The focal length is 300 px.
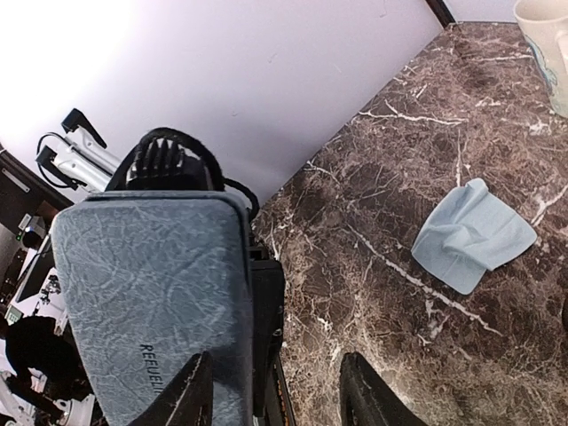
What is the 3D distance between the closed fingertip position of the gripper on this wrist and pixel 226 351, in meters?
0.020

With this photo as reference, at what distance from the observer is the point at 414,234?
0.350 meters

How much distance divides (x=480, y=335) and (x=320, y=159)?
0.484m

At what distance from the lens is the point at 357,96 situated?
0.668 m

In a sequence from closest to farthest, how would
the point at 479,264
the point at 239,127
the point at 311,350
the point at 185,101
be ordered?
the point at 479,264
the point at 311,350
the point at 185,101
the point at 239,127

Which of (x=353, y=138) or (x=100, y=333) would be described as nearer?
(x=100, y=333)

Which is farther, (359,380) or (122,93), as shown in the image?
(122,93)

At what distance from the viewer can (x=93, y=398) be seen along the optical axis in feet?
2.400

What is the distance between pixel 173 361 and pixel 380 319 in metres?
0.285

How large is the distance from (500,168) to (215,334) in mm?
368

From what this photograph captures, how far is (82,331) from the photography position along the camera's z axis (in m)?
0.083

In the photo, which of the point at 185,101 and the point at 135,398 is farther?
the point at 185,101

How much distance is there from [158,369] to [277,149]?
0.644 meters

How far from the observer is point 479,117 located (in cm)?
36.0

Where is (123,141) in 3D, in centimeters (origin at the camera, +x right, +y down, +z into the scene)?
(-34.7, -16.5, 62.4)

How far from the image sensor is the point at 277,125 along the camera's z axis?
0.673 metres

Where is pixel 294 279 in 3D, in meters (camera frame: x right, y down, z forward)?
(0.029, 0.103, 0.472)

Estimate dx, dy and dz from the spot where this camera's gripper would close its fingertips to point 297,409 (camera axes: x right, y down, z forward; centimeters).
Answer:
(2.6, 18.3, 22.0)

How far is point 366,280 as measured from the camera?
366 mm

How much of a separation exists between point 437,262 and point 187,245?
30.2 centimetres

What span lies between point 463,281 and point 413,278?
2.48 inches

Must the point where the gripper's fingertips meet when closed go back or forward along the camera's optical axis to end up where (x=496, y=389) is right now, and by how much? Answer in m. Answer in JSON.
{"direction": "forward", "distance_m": 0.085}

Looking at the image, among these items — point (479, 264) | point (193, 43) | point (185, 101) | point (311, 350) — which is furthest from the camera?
point (185, 101)

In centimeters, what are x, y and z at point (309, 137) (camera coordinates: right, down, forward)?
(7.9, -17.9, 69.5)

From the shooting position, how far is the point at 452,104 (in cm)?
42.0

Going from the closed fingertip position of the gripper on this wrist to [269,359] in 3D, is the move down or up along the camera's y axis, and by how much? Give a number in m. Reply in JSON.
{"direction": "down", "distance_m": 0.024}

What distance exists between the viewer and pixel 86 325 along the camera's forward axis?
0.271ft
